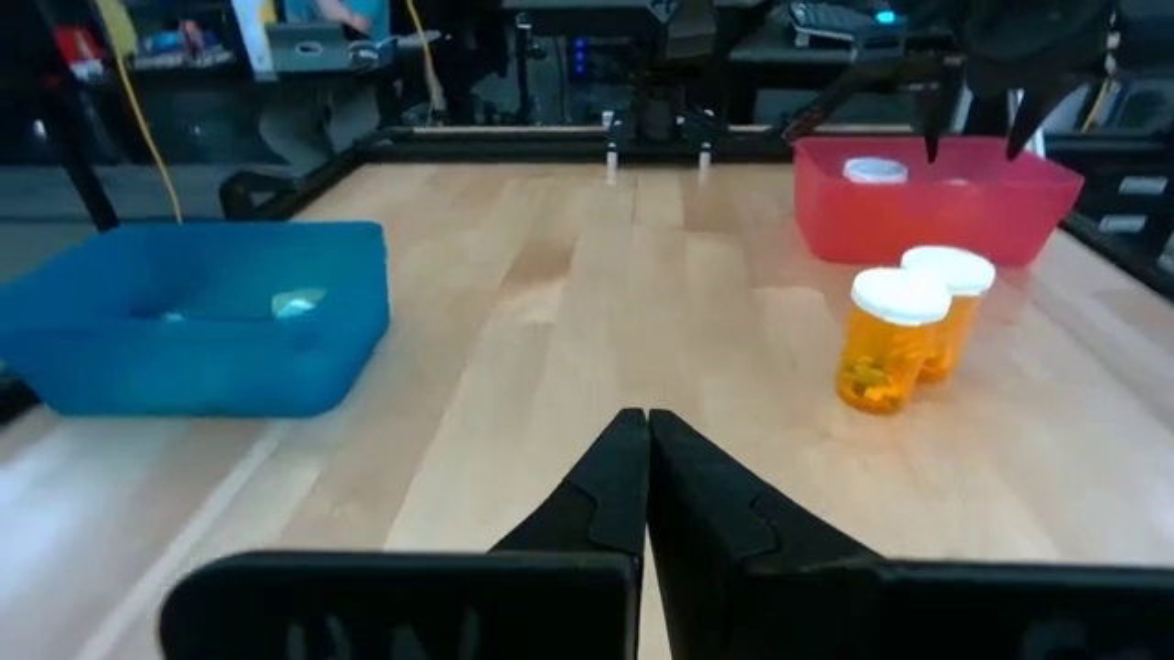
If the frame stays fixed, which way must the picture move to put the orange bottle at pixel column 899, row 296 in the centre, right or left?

Left

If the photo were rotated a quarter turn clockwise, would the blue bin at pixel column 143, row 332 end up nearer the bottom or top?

Top

